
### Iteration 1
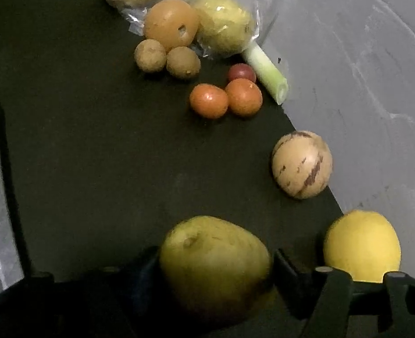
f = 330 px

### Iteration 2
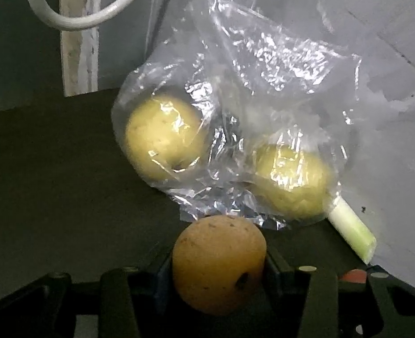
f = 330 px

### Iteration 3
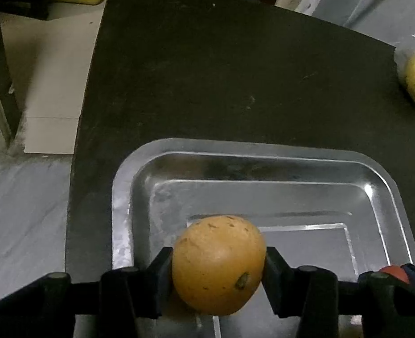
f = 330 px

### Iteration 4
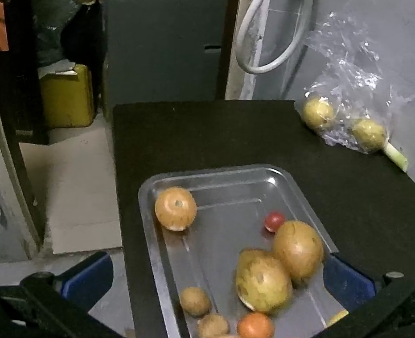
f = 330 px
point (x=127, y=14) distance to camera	105.2cm
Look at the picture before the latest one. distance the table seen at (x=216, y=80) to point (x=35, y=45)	128.0cm
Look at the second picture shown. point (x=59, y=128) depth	26.4cm
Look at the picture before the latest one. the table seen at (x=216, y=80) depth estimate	25.9cm
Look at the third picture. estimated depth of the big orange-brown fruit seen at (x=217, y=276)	12.7cm
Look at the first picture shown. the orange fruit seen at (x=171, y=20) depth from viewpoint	25.3cm
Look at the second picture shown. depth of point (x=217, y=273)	12.9cm
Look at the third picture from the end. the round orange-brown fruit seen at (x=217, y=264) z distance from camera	13.0cm
